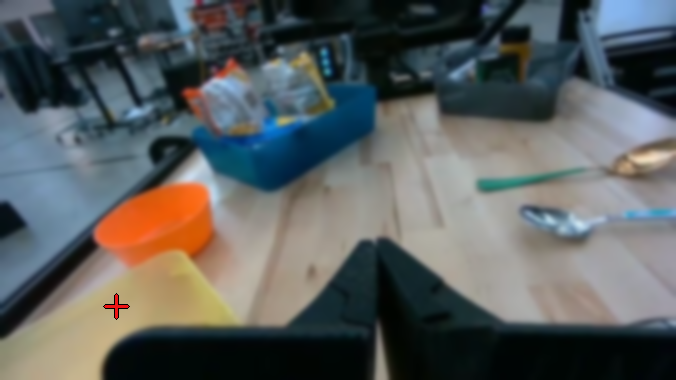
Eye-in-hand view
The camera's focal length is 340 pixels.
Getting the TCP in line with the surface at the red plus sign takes 0.171 m to the left and 0.103 m down.
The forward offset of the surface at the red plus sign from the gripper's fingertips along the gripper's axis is 0.103 m.
